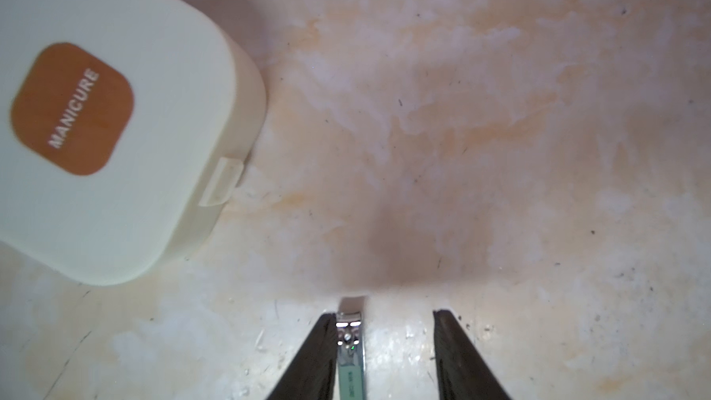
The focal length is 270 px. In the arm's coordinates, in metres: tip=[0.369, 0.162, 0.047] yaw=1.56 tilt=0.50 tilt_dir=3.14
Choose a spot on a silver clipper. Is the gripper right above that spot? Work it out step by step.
Silver clipper: pixel (349, 361)
Spot straight below the gripper: (382, 297)
Error right in the image ≈ -0.017 m
Error up in the image ≈ -0.029 m
Image right, in the arm's axes = (cos(yaw), sin(yaw)) = (cos(1.56), sin(1.56)) = (0.011, 1.000)
Image up, in the arm's axes = (-sin(yaw), cos(yaw)) = (-1.000, 0.011)
Move = error right × image right + error up × image up = -0.017 × (0.011, 1.000) + (-0.029) × (-1.000, 0.011) = (0.029, -0.017) m
New position = tip + move = (0.369, 0.162) + (0.029, -0.017) = (0.398, 0.145) m
Distance to move = √(0.029² + (-0.017)²) = 0.034 m
Lined up (within 0.02 m)? 0.034 ≥ 0.02, so no
